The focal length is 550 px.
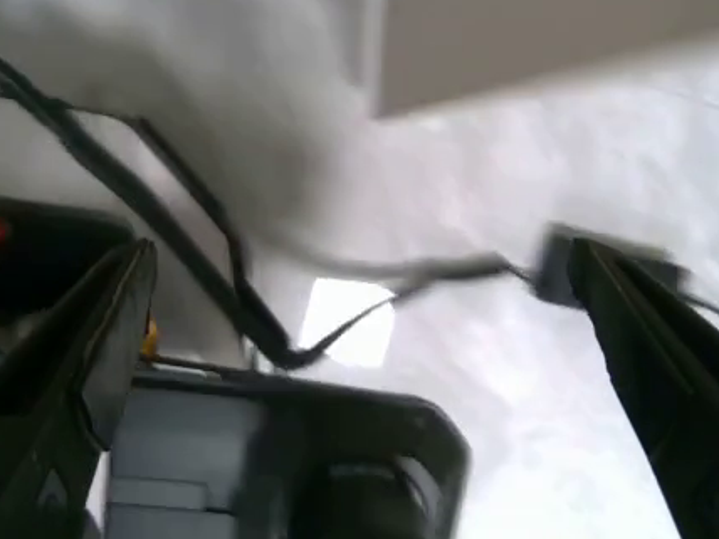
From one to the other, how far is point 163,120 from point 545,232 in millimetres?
574

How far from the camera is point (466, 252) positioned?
834 mm

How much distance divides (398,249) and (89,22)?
520mm

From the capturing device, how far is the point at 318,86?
74.2cm

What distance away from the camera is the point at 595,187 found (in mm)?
843

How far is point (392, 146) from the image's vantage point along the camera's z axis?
775 mm

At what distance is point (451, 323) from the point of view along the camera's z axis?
0.873 meters

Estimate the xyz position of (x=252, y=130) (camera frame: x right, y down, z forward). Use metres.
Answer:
(-0.147, -0.190, 0.748)

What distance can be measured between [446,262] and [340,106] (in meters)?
0.276

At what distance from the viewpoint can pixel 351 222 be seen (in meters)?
0.810

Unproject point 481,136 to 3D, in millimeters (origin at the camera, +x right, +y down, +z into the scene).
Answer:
(172, -189, 798)

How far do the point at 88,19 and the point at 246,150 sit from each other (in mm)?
260

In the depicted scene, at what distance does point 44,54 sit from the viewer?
2.281 ft

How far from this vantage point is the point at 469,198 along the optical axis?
0.818 meters

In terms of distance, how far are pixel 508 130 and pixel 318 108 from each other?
274mm

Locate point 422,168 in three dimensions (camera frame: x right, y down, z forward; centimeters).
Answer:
(8.8, -14.2, 78.8)

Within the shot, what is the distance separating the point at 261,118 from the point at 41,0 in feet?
1.036

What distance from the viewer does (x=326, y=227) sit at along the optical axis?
0.809m
